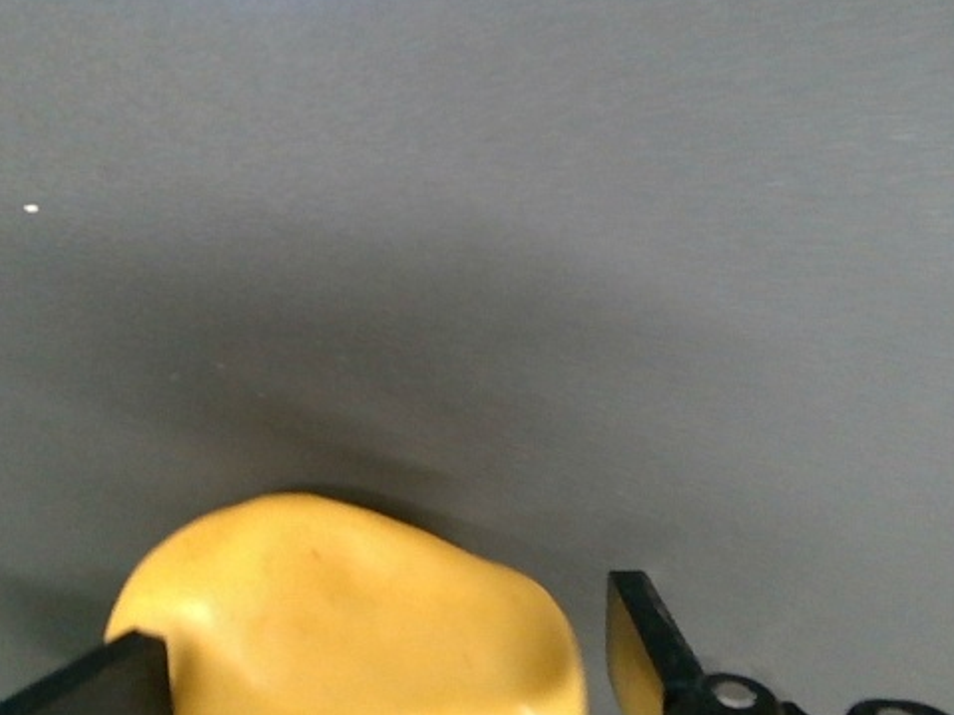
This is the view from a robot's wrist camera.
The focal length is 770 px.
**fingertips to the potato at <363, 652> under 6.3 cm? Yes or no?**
Yes

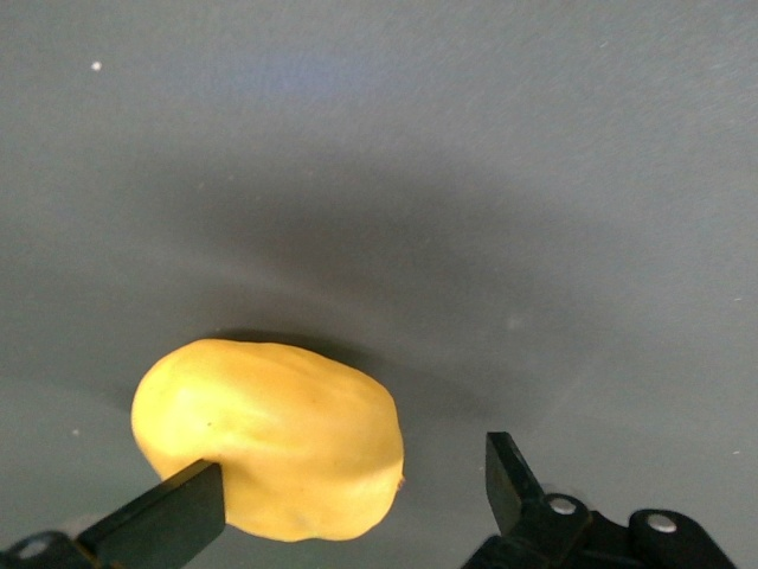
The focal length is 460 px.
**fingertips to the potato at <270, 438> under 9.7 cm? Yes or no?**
Yes

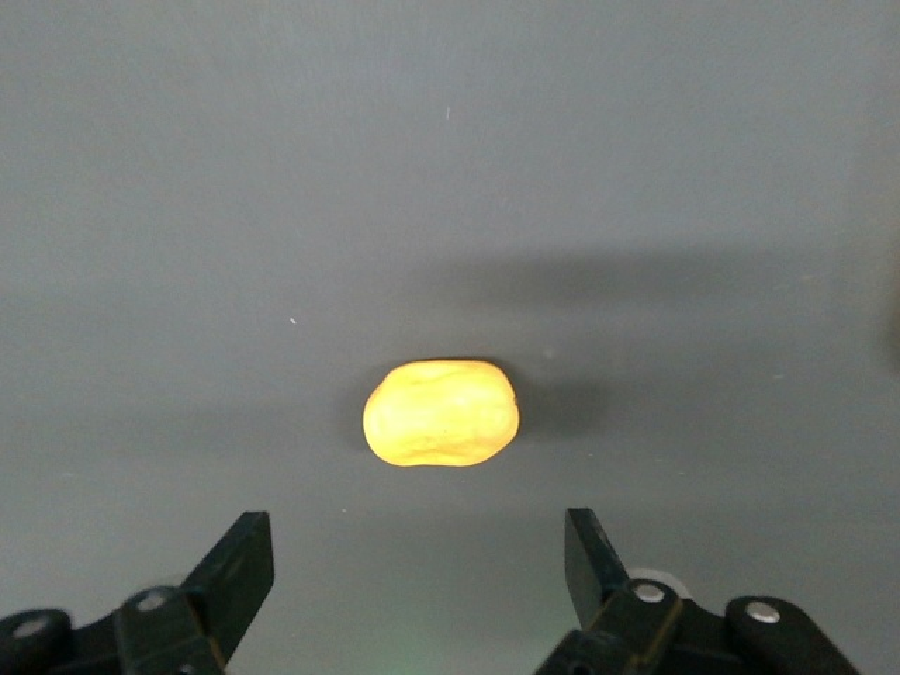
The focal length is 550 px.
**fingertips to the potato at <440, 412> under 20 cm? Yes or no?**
Yes

